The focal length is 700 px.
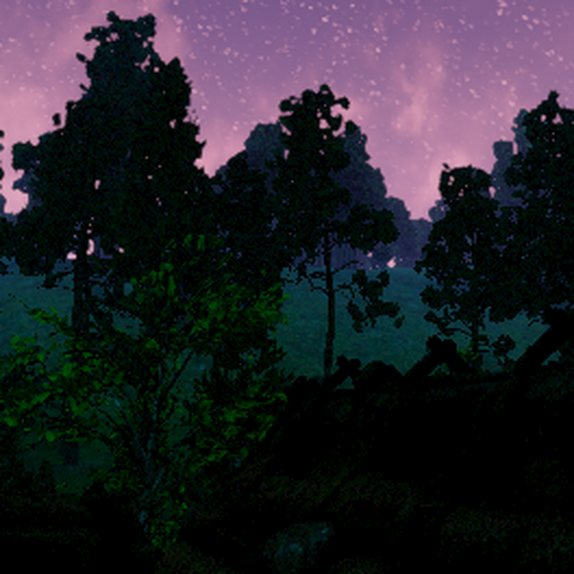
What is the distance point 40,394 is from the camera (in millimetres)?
22929

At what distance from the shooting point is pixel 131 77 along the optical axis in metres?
65.5

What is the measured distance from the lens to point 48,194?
55027 millimetres

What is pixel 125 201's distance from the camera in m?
53.7

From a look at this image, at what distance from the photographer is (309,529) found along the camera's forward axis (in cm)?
630

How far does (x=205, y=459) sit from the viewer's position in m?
23.8

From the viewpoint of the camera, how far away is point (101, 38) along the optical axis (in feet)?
226
